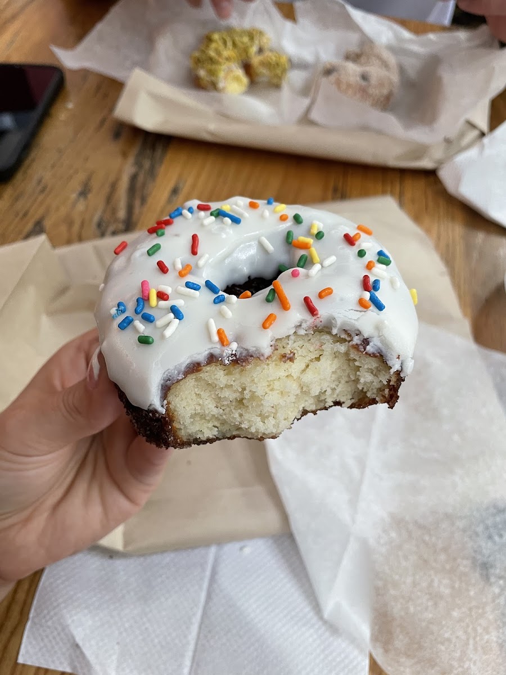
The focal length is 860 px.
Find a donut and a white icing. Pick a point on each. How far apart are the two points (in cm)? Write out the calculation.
Donut: at (252, 321), depth: about 23.2 cm
White icing: at (246, 313), depth: about 23.4 cm
Difference in the image plane: about 0.3 cm
Depth difference = 23.4 - 23.2 = 0.2 cm
Total distance = sqrt(difference in the image plane^2 + depth difference^2) = sqrt(0.3^2 + 0.2^2) = 0.4 cm
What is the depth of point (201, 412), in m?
0.244
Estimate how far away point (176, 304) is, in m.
0.235
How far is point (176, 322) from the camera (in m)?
0.232
